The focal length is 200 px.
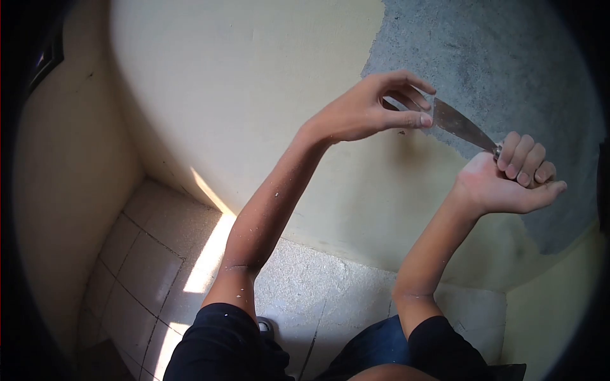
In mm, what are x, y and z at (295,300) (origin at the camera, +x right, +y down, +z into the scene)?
(-65, 444, 687)

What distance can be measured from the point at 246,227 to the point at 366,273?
0.726m

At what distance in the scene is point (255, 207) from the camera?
26.1cm

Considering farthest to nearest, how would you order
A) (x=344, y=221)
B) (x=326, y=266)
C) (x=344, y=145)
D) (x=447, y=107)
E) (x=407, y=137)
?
1. (x=326, y=266)
2. (x=344, y=221)
3. (x=344, y=145)
4. (x=407, y=137)
5. (x=447, y=107)

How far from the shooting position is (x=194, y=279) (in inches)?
24.87

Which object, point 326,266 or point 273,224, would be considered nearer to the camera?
point 273,224

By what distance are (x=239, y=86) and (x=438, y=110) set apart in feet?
1.879

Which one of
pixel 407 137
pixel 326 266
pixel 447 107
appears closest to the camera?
pixel 447 107

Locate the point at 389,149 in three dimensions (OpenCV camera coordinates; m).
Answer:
(0.157, -0.080, 0.369)

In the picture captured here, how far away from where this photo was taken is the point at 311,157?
23.5 centimetres

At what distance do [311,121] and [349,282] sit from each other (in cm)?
75.5

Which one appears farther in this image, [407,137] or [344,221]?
[344,221]

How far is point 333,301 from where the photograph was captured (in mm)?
714

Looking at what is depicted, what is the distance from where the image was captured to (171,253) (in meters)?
0.668

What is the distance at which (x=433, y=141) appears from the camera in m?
0.317

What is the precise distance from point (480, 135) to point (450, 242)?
0.141 m

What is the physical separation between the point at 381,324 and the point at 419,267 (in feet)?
0.523

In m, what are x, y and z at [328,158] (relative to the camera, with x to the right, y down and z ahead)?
(0.038, -0.068, 0.430)

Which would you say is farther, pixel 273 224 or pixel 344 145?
pixel 344 145

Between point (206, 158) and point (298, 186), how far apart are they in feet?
1.641

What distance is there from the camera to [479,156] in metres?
0.157

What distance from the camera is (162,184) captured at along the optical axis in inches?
31.63

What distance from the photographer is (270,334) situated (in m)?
0.546
